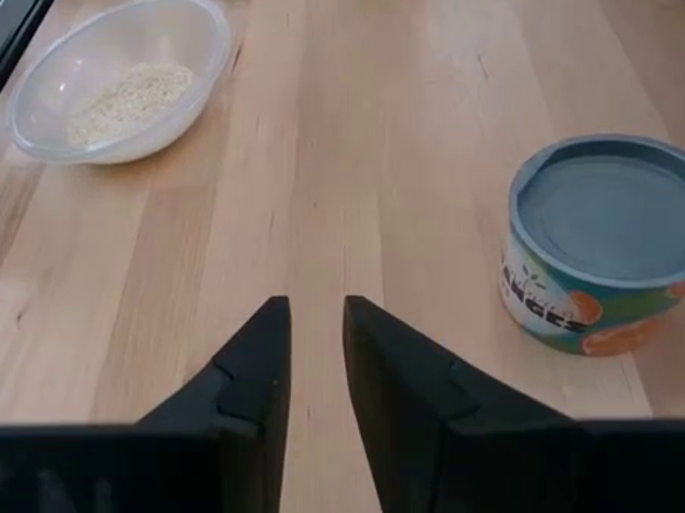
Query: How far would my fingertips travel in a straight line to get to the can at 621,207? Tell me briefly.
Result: The distance from the fingertips to the can at 621,207 is 13.1cm.
